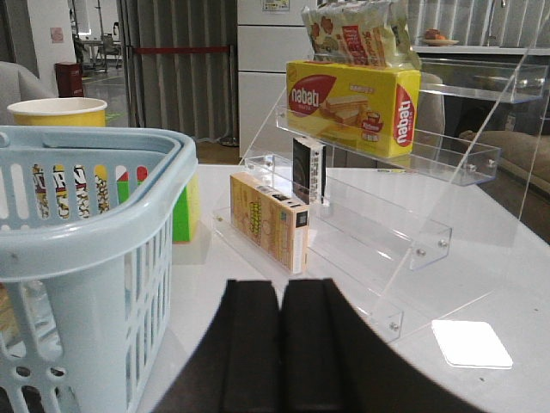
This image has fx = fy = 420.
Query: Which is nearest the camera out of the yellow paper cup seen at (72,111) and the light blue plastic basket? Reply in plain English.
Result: The light blue plastic basket is the nearer one.
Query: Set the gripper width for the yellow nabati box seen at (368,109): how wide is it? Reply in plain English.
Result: Something like 3.6 inches.
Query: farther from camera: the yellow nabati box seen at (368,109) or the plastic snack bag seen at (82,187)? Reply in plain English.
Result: Looks like the yellow nabati box.
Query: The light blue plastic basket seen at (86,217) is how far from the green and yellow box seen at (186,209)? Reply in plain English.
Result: Estimated: 6.8 inches.
